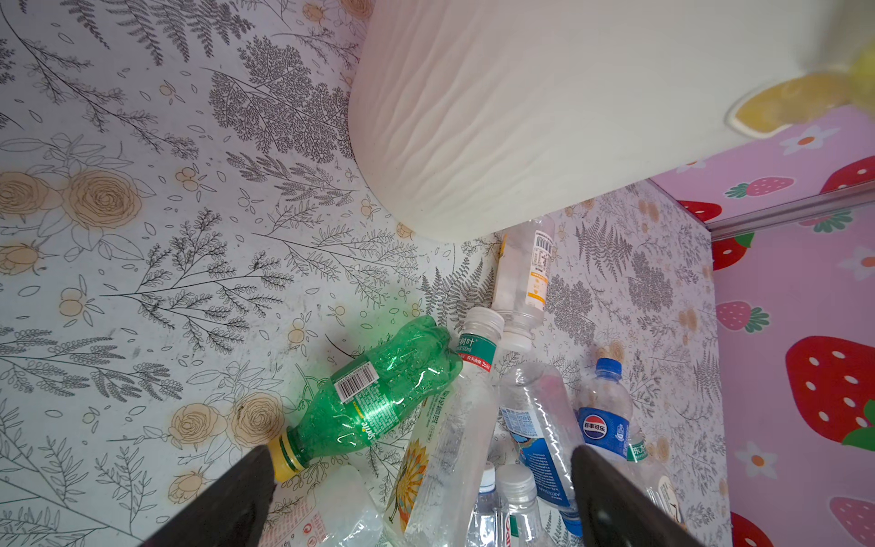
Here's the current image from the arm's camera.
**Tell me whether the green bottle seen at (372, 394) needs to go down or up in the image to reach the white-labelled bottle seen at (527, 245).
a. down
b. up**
b.

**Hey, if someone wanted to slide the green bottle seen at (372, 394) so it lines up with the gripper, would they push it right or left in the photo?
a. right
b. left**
a.

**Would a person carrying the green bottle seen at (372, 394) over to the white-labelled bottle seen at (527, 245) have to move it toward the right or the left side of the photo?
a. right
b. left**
a.

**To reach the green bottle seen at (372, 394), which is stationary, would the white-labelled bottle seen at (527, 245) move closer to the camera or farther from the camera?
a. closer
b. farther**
a.

